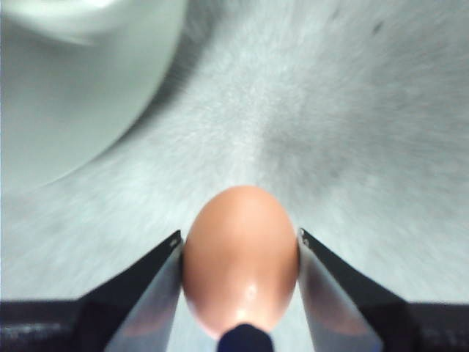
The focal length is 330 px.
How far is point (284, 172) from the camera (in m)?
0.202
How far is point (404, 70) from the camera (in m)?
0.191
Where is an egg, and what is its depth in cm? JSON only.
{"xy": [239, 252], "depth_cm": 10.4}
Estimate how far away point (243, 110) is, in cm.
20.2
